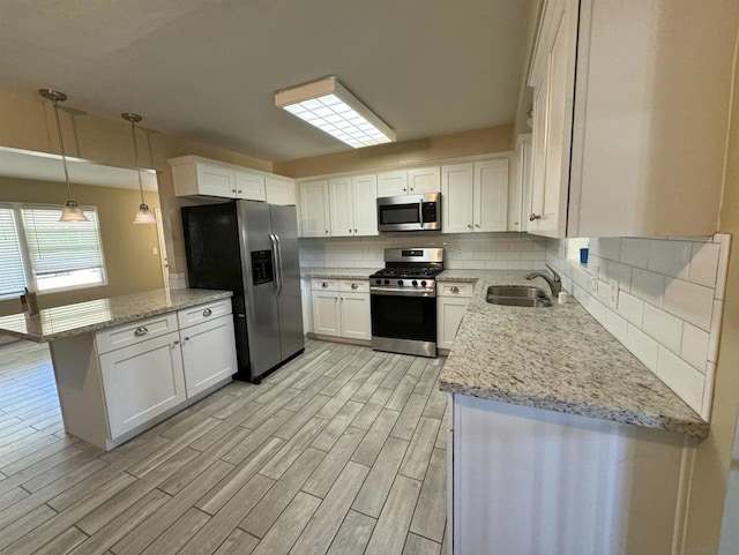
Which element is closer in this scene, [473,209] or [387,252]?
[473,209]

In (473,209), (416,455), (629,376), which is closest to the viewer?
(629,376)

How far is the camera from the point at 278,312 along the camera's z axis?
10.8 feet

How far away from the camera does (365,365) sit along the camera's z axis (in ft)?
10.8

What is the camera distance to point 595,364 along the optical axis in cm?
108

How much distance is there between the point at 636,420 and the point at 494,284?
2.04 meters

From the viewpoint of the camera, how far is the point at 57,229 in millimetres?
4887

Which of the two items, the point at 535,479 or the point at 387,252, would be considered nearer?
the point at 535,479

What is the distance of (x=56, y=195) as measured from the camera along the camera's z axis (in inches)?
191

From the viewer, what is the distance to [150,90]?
2137mm

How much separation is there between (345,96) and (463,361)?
6.53 feet

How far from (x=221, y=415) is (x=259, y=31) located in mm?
2619

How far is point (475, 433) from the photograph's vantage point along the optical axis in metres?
1.04

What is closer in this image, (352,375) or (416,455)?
(416,455)

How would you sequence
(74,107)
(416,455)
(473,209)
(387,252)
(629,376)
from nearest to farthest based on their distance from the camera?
(629,376), (416,455), (74,107), (473,209), (387,252)

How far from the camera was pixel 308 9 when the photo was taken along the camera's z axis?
4.75 feet

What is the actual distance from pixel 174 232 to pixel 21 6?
1.92 metres

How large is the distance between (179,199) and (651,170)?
140 inches

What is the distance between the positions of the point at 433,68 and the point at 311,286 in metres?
2.74

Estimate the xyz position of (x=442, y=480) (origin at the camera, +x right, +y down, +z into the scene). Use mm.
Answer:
(415, 1150, 1728)

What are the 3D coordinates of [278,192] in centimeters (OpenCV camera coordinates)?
(-114, -108, 385)

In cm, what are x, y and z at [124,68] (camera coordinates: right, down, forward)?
(-149, -127, 186)

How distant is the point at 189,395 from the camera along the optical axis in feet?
8.36
